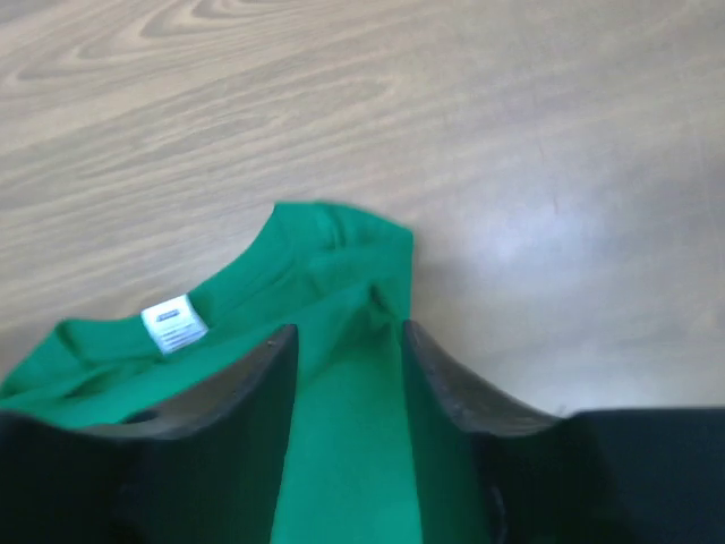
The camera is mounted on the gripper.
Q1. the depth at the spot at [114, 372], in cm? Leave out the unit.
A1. 26.7

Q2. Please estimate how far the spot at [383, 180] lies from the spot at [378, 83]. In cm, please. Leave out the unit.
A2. 5.4

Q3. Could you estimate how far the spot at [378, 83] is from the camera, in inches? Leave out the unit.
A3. 9.8

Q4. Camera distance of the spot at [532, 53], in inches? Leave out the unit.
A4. 9.2

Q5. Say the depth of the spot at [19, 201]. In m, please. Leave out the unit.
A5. 0.286

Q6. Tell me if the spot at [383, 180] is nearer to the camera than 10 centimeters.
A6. nope

